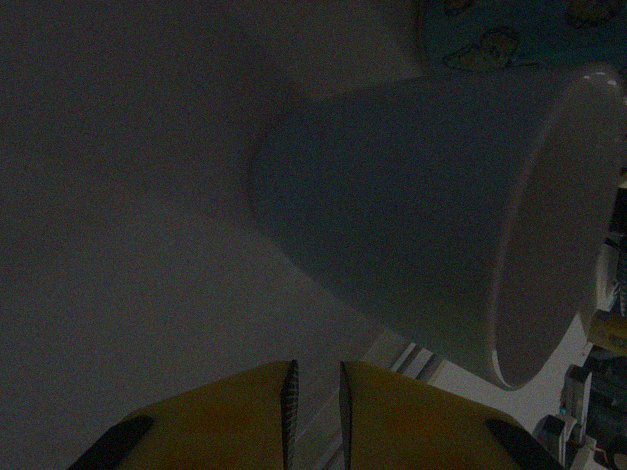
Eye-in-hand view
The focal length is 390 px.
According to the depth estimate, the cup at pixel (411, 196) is 3.2 inches from the camera.
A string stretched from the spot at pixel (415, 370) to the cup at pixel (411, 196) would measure 9.4 inches.
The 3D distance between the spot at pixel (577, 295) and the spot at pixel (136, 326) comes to 5.9 inches.
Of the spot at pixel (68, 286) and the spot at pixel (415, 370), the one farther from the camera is the spot at pixel (415, 370).
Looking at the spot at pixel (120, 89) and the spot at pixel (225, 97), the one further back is the spot at pixel (225, 97).
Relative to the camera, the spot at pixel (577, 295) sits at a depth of 5.0 inches.
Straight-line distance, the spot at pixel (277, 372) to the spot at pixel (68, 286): 3.1 inches.
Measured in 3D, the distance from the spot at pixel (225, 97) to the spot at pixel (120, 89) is 1.4 inches.
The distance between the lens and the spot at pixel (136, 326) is 5.3 inches.
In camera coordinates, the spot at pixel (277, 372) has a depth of 3.2 inches.
